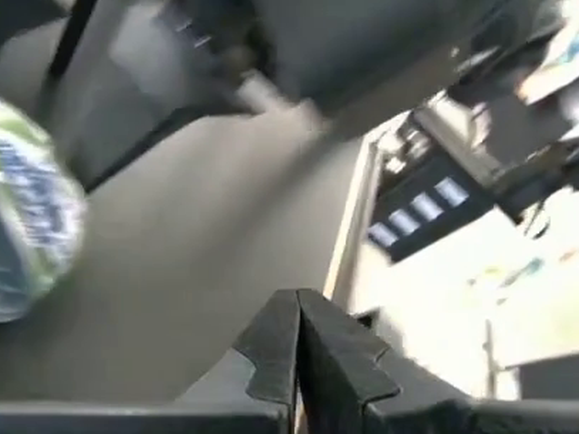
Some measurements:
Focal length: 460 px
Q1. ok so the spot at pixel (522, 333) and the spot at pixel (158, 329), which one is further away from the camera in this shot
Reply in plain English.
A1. The farther one is the spot at pixel (522, 333).

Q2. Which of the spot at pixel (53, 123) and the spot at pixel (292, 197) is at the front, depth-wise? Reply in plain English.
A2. The spot at pixel (53, 123) is closest.

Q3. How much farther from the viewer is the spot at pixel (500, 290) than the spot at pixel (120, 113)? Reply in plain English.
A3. About 2.295 metres.

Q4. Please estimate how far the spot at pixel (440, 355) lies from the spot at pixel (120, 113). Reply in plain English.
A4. Around 1.989 metres.

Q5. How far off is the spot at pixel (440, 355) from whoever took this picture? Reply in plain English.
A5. About 1.935 metres from the camera.

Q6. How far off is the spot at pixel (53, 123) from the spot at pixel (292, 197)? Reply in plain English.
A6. Best guess: 0.188 metres.

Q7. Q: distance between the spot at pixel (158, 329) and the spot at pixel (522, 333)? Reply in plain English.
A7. About 2.724 metres.

